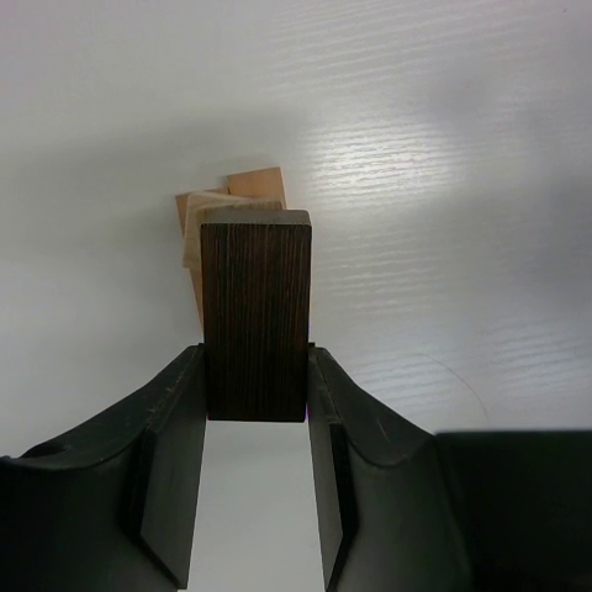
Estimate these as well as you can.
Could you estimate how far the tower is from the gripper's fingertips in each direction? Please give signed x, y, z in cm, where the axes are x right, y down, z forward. (-0.8, -6.4, 6.9)
